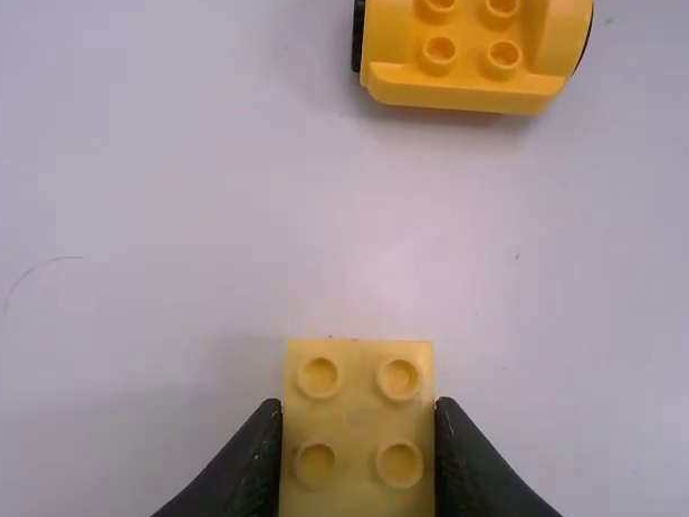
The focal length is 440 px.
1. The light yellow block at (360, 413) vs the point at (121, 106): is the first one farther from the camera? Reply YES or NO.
NO.
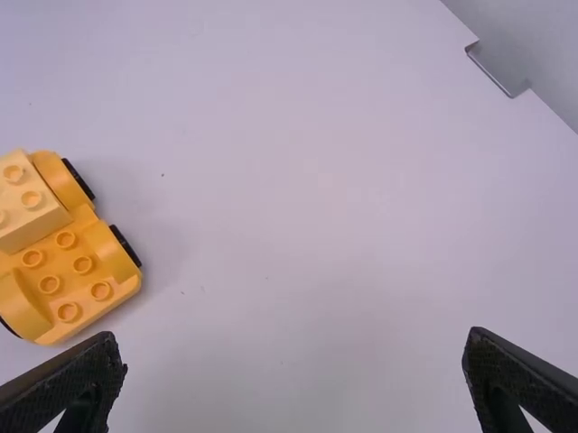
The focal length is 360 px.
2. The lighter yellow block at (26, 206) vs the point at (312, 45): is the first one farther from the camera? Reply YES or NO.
NO.
